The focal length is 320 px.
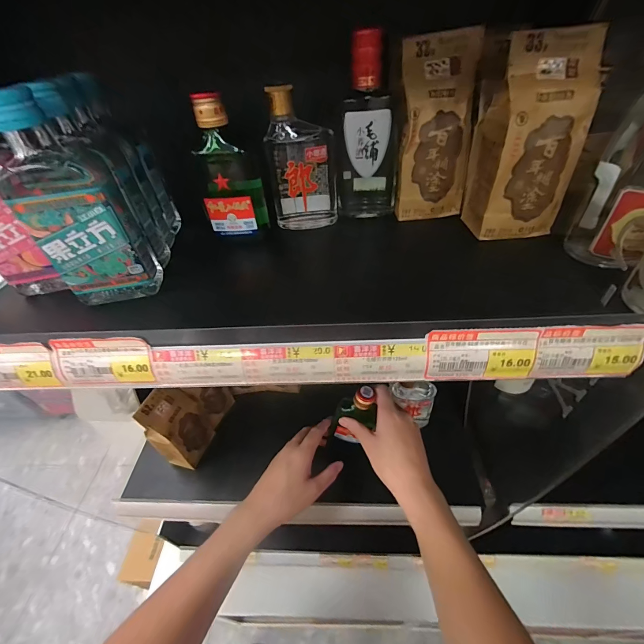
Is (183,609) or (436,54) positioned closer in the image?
(436,54)

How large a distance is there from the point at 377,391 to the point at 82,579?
75.81 inches

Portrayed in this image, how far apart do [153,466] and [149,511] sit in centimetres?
6.5

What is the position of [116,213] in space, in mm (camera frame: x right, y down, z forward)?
(-151, -80, 232)

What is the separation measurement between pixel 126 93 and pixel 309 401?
0.532 metres

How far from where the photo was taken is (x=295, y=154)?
1.059 ft

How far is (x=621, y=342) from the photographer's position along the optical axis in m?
0.197

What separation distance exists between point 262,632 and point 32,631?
0.997 m

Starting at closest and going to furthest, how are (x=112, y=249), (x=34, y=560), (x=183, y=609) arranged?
1. (x=112, y=249)
2. (x=183, y=609)
3. (x=34, y=560)

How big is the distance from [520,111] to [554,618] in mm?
933

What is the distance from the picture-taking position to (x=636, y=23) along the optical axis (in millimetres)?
271

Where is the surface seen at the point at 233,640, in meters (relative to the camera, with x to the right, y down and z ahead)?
(-0.339, 1.215, 1.205)

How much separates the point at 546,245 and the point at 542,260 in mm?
18

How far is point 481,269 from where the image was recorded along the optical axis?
1.270 feet

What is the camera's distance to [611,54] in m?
0.290

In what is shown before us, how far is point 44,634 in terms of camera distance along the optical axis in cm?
133.8

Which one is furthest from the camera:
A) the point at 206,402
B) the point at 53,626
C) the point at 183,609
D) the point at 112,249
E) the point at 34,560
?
the point at 34,560

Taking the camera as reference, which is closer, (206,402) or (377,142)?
(377,142)

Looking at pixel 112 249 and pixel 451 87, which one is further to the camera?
pixel 451 87

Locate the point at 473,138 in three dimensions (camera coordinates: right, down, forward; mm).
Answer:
(144, -174, 300)

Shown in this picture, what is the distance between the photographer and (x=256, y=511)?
37.4 centimetres

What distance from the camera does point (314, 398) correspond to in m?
0.616

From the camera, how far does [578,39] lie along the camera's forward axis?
0.756ft
